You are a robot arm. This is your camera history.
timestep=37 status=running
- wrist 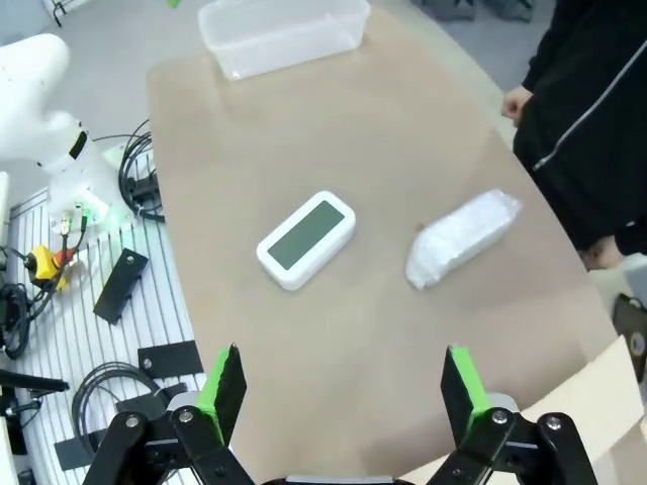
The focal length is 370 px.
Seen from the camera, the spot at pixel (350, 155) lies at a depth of 58.4 cm.
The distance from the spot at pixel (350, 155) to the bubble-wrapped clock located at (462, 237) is 24.0 cm.
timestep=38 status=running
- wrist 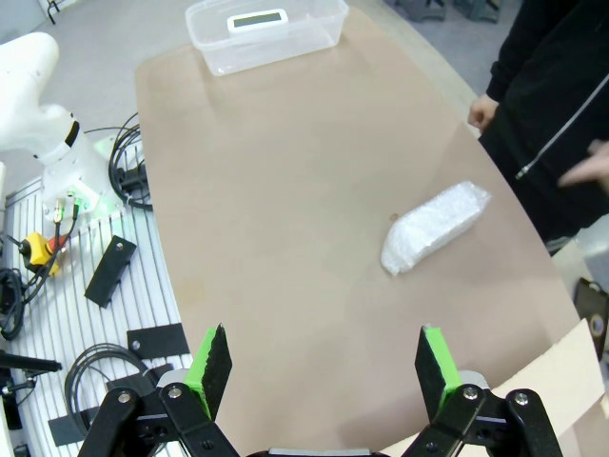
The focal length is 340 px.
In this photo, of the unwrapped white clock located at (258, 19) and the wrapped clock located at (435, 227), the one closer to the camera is the wrapped clock.
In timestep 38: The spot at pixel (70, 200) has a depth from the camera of 64.0 cm.
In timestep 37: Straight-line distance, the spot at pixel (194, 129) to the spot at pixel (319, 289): 37.8 cm.
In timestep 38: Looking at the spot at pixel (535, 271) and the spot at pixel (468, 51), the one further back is the spot at pixel (468, 51).
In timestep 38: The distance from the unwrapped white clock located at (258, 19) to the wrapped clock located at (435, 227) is 60.4 cm.
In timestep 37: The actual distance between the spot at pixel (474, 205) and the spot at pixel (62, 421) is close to 83.2 cm.
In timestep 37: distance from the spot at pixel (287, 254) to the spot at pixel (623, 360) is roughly 45.4 cm
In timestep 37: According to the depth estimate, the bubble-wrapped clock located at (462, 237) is 43.9 cm from the camera.
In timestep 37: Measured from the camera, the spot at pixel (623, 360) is 32.5 cm away.
